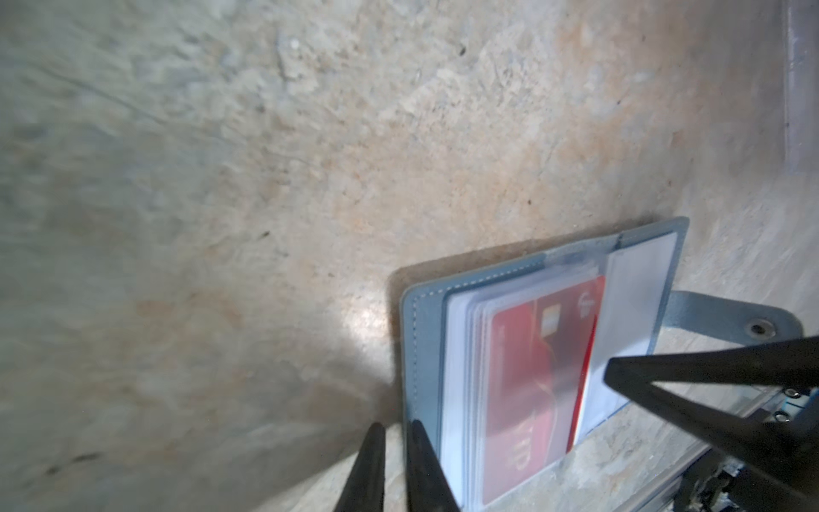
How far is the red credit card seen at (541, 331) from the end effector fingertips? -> Approximately 0.062 m.
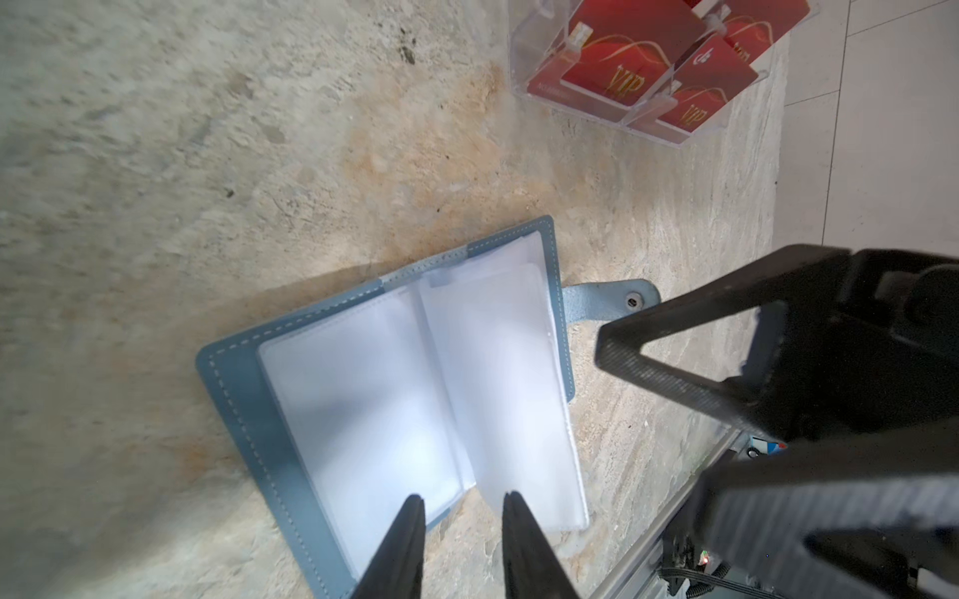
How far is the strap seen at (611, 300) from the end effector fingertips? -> Approximately 0.134 m.
